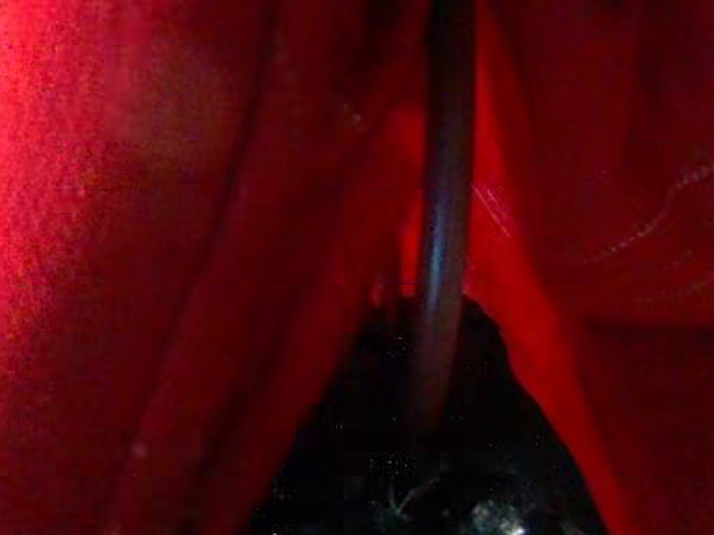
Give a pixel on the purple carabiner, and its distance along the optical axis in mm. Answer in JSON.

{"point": null, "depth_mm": null}

